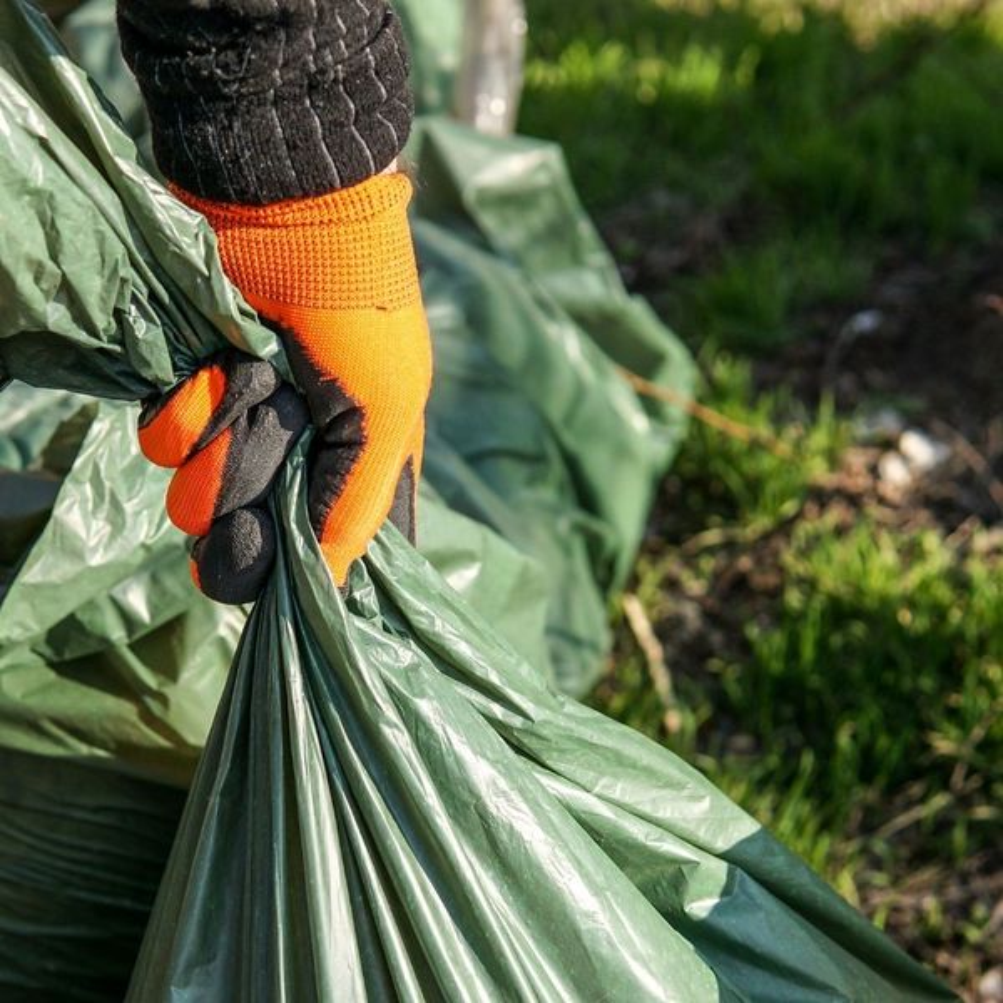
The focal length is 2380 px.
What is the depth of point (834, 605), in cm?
141.2
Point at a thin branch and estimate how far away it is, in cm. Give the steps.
Location: (707, 415)
Edges: (617, 368), (793, 455)
Span in pixels = sqrt((793 - 617)**2 + (455 - 368)**2) = 196 px
True span ~ 12.8 cm
Depth = focal length * true span / span in pixels = 2380 * 12.8 / 196 = 155.4 cm
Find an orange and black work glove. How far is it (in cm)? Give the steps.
Location: (335, 378)
Edges: (241, 599), (368, 181)
Span in pixels = sqrt((368 - 241)**2 + (599 - 181)**2) = 437 px
True span ~ 16.2 cm
Depth = focal length * true span / span in pixels = 2380 * 16.2 / 437 = 88.2 cm
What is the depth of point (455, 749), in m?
0.890
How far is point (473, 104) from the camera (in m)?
1.667
